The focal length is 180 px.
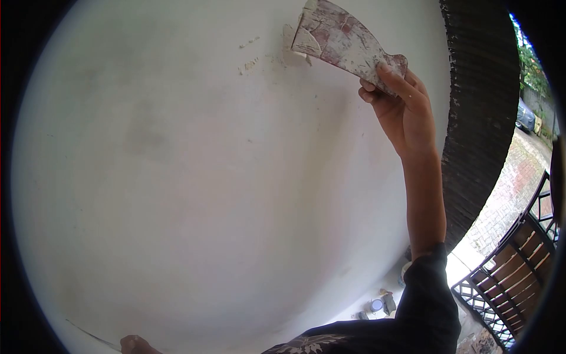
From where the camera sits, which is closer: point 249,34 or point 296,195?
point 249,34

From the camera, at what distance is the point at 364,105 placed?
23.2 cm

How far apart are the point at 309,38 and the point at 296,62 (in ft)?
0.11

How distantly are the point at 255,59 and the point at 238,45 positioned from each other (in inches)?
0.88

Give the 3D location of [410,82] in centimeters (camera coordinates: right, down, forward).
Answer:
(13.9, -11.2, 14.7)

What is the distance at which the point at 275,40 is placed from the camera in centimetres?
13.7

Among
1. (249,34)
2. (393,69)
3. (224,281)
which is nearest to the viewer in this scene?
(249,34)

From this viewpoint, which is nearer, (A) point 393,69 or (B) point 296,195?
(A) point 393,69

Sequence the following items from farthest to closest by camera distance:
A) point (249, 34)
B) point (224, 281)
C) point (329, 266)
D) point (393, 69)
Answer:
point (329, 266), point (224, 281), point (393, 69), point (249, 34)

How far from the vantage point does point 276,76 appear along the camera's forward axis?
0.511ft

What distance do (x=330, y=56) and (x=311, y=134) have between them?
0.10m

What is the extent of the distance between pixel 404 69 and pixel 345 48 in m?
0.08

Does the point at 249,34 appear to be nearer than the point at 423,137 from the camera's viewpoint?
Yes

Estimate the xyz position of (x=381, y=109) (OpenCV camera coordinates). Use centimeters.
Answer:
(11.8, -9.0, 19.4)

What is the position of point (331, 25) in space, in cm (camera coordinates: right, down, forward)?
(4.2, -15.2, 12.3)

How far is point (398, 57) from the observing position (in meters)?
0.14

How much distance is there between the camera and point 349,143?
0.25 metres

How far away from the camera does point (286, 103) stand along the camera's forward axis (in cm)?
17.6

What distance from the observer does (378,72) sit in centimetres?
14.6

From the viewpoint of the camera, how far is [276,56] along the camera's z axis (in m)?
0.15

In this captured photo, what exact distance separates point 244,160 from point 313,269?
0.974 feet

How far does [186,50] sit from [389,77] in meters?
0.20

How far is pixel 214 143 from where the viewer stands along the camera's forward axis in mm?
161
